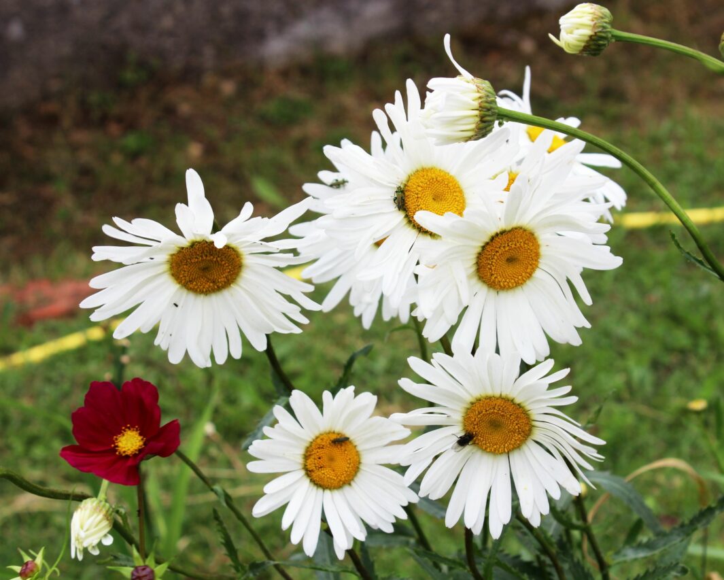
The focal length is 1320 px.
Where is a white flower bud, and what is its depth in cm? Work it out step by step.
Position in the image: (459, 107)
Endpoints: (449, 35), (457, 141)
Size in the image = √((457 - 449)² + (141 - 35)²) = 106 px
True size ≈ 3.7 cm
Depth = focal length · true size / size in the image = 1320 · 3.7 / 106 = 46.1 cm
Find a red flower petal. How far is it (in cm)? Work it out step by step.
Position in the image: (103, 464)
Endpoints: (60, 452), (137, 474)
Size in the image = √((137 - 60)² + (474 - 452)²) = 80 px
True size ≈ 3.0 cm
Depth = focal length · true size / size in the image = 1320 · 3.0 / 80 = 49.5 cm
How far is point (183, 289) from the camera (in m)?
0.499
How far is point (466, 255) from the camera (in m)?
0.465
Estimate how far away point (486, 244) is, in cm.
46.7
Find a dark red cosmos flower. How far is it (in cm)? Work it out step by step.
Position in the image: (119, 431)
Endpoints: (70, 464), (157, 404)
Size in the image = √((157 - 70)² + (464 - 404)²) = 106 px
True size ≈ 3.9 cm
Depth = focal length · true size / size in the image = 1320 · 3.9 / 106 = 48.6 cm
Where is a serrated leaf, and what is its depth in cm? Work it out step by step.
Position in the image: (626, 497)
Endpoints: (588, 471), (663, 528)
Size in the image = √((663 - 588)² + (528 - 471)²) = 94 px
True size ≈ 4.5 cm
Depth = focal length · true size / size in the image = 1320 · 4.5 / 94 = 63.2 cm
